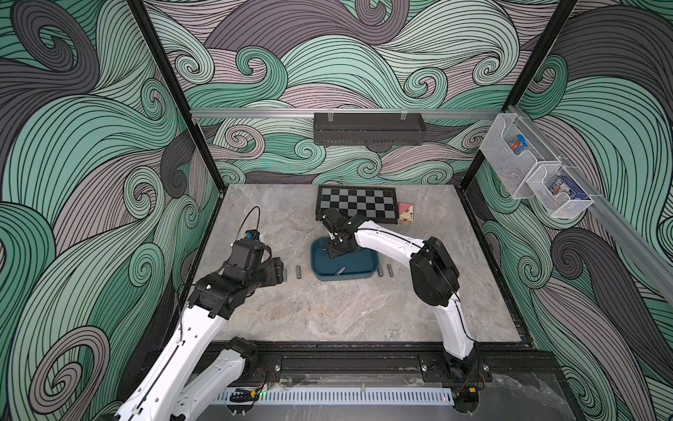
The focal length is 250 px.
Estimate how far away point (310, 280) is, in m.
0.932
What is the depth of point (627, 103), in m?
0.586
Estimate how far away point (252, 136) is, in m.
1.075
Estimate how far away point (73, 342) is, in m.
0.555
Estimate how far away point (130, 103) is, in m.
0.718
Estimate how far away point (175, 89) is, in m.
0.885
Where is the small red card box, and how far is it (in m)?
(406, 210), 1.119 m
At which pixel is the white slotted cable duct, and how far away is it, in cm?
(403, 395), 71.2 cm
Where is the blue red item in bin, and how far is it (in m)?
(519, 142), 0.843 m
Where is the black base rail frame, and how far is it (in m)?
(508, 362), 0.770 m
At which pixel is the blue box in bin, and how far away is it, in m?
(569, 187), 0.656 m
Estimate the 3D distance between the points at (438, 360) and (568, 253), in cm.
48.4
